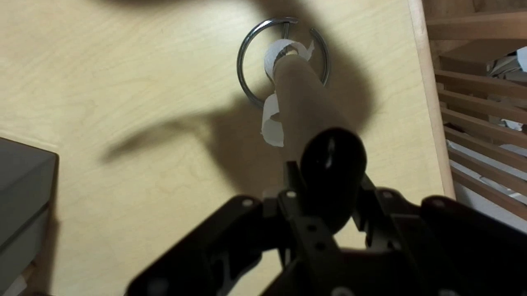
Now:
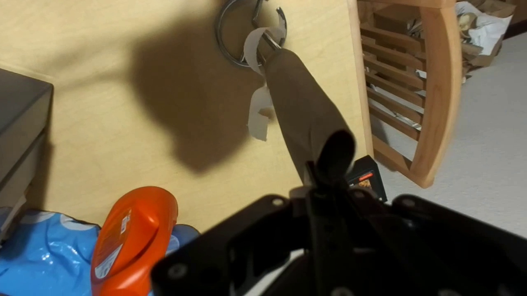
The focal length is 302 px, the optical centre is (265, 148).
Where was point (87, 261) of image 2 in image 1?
out of view
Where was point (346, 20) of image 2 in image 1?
[416, 64]
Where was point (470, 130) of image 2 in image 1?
out of view
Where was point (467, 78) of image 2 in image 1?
out of view
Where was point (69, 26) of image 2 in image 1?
[75, 88]
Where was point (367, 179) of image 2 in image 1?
hidden
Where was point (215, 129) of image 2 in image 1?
hidden
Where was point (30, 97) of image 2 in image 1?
[20, 173]
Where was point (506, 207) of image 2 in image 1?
out of view
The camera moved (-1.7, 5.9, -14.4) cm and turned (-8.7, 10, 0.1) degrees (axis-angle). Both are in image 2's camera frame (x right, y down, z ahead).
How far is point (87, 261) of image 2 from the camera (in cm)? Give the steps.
Match in image 1: out of view, so can't triangulate
Estimated depth ≈ 68.5 cm
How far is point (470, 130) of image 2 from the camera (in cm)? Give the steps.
Match in image 1: out of view, so can't triangulate
Estimated depth ≈ 101.7 cm
